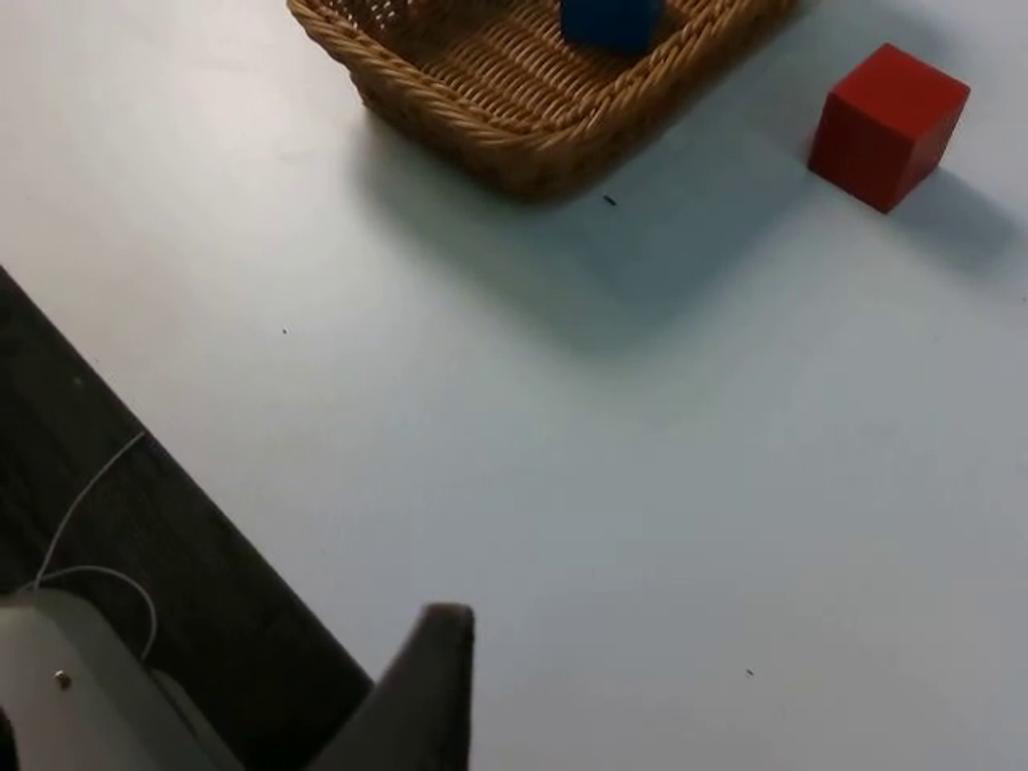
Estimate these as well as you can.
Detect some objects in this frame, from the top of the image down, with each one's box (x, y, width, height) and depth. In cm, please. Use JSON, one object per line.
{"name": "brown wicker basket", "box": [288, 0, 509, 199], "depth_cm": 53.8}
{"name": "red cube", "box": [810, 45, 160, 167], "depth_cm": 45.9}

